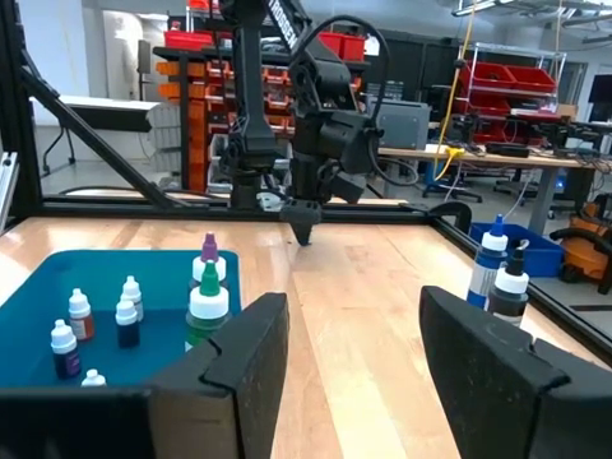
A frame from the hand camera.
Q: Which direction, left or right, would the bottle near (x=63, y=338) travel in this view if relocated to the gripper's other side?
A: right
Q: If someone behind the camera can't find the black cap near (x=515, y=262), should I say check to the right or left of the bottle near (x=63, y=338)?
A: right
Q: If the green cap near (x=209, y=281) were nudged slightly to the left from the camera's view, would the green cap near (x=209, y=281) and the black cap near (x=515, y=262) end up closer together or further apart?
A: further apart
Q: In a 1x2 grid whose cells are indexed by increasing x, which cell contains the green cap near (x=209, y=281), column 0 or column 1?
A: column 0
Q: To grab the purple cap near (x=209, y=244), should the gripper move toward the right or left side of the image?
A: left
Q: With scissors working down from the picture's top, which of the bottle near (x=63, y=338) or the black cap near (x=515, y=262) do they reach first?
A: the black cap
